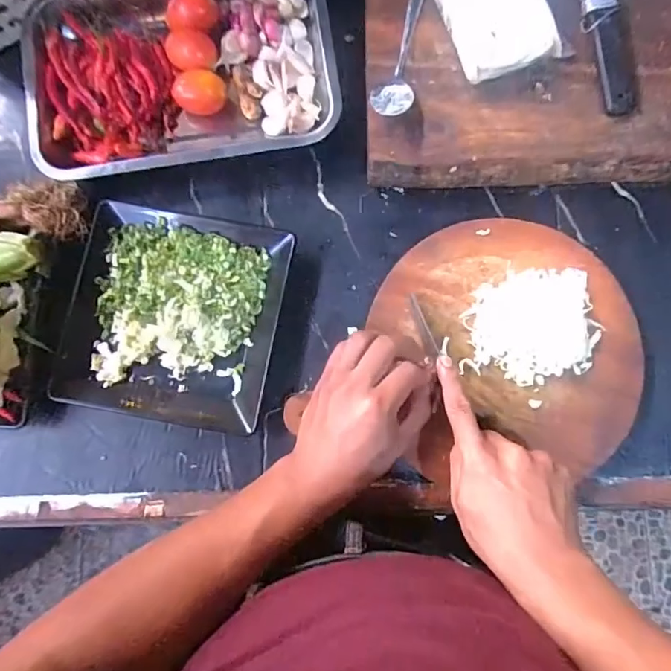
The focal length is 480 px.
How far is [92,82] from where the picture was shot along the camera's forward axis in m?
0.496

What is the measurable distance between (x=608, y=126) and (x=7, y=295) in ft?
1.964

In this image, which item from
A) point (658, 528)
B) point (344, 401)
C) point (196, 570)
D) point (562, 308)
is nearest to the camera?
point (196, 570)

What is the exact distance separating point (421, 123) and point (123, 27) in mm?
327

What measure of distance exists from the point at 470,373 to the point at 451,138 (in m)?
0.228

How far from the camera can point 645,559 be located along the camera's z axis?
1161 mm

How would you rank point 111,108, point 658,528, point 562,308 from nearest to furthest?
point 562,308 < point 111,108 < point 658,528

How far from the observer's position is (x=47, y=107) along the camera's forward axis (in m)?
0.493

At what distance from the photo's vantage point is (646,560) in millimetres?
1161

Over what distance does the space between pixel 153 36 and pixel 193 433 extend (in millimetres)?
417

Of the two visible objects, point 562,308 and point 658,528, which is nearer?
point 562,308

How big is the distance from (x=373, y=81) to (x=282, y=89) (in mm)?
95

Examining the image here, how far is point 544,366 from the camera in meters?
0.438

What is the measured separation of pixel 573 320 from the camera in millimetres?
437

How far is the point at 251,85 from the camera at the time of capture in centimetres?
50.1

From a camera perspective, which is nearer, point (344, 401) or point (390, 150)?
point (344, 401)

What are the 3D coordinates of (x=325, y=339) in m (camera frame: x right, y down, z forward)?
(-0.009, 0.004, 0.474)

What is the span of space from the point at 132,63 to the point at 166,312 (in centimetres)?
26.6

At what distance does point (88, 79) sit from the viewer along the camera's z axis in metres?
0.496

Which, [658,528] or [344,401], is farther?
[658,528]

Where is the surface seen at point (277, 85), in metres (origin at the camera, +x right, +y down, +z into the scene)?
(-0.059, -0.258, 0.497)

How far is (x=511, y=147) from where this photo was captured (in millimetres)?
456

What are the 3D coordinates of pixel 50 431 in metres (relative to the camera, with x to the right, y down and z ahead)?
(-0.267, 0.091, 0.472)
